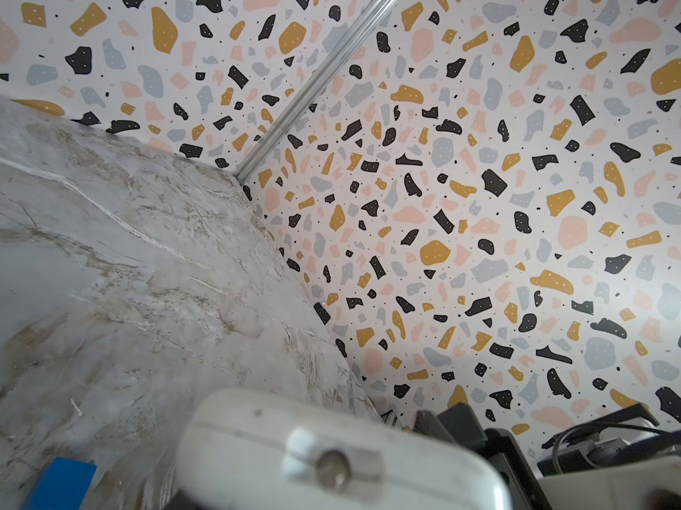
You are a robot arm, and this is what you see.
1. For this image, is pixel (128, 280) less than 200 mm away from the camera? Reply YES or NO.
NO
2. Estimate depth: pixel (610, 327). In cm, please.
Estimated at 57.9 cm.
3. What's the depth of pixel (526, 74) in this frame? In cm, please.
That's 61.4 cm.
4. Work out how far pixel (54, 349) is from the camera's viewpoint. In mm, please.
Close to 266 mm.
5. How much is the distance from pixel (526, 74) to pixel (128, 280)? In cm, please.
It comes to 79.5 cm.
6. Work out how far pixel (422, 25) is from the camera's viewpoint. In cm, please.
Roughly 66.2 cm from the viewpoint.
